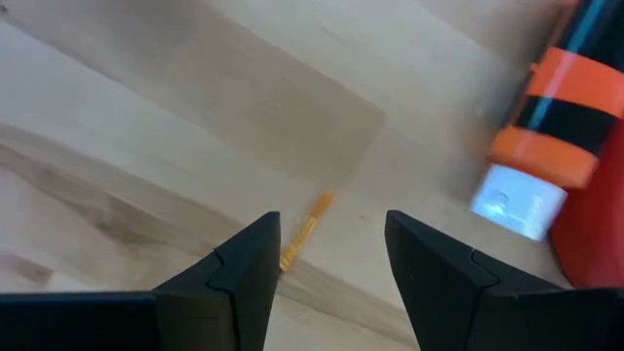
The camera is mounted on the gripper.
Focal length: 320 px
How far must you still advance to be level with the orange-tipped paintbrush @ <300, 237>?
1.1 inches.
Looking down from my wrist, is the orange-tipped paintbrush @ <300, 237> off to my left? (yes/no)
Yes.
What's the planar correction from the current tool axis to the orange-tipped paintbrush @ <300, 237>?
0.6 inches left / 0.9 inches down.
